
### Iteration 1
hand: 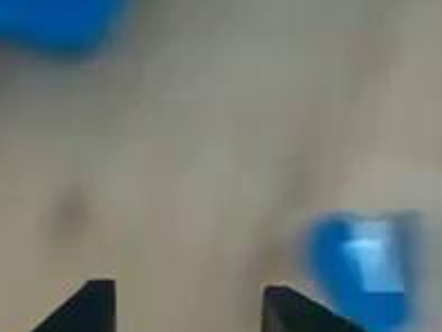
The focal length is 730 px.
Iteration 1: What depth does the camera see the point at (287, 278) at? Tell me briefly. Measured from the camera, the point at (287, 278) is 225 mm away.

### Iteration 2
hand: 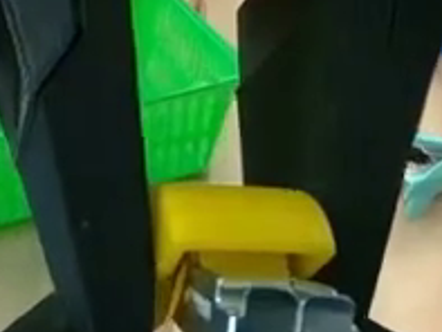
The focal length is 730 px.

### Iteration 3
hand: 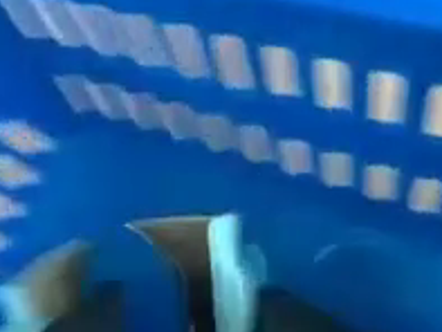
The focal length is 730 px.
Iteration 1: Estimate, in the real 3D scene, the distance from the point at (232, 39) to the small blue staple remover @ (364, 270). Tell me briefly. Between the point at (232, 39) and the small blue staple remover @ (364, 270), the distance is 85 mm.

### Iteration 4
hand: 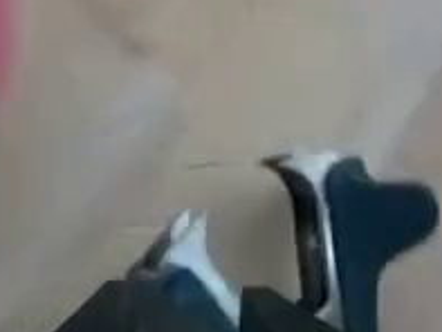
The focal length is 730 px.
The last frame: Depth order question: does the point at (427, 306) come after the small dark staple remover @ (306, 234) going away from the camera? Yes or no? Yes.
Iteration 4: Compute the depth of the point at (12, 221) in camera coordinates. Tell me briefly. Relative to the camera, the point at (12, 221) sits at a depth of 131 mm.
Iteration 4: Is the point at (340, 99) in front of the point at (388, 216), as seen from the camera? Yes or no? No.
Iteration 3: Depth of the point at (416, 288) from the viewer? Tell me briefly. Relative to the camera, the point at (416, 288) sits at a depth of 125 mm.
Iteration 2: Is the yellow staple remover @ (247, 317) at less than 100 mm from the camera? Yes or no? Yes.
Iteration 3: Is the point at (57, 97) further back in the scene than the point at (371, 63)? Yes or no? Yes.
